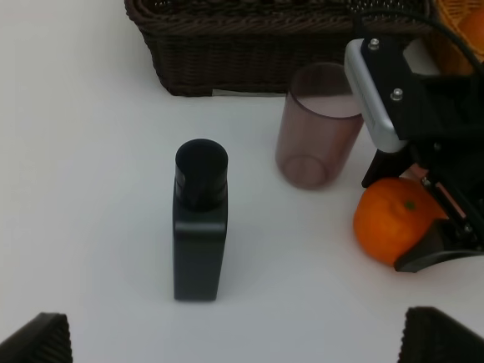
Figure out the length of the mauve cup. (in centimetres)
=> 11.4
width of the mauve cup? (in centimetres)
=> 6.3
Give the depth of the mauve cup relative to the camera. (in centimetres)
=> 39.9
